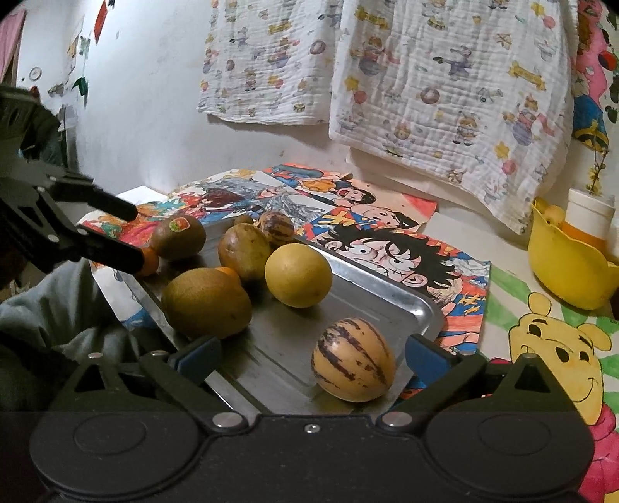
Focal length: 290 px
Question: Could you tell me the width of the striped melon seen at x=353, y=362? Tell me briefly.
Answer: roughly 47 mm

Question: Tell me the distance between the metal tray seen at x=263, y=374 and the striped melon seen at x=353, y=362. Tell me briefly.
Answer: 76 mm or so.

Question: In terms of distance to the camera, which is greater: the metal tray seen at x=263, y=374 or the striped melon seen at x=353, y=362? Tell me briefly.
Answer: the metal tray

